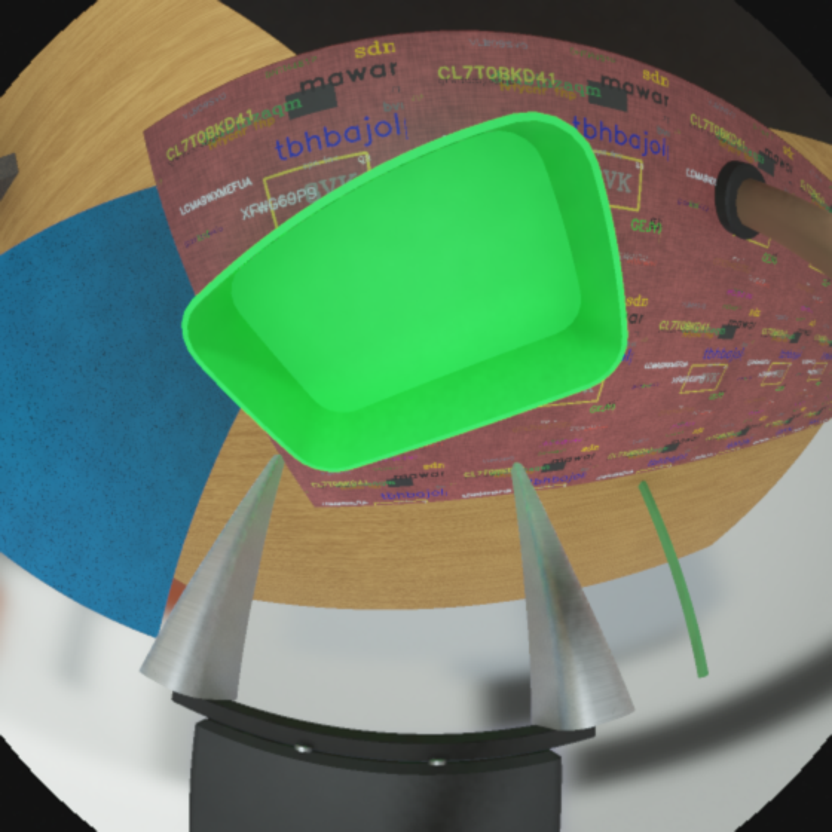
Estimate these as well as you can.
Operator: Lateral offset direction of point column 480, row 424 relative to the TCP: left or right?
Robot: Right.
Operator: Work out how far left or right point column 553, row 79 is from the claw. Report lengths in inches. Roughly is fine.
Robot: 4 in to the right.
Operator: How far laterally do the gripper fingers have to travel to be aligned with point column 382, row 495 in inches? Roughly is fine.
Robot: 2 in to the left.
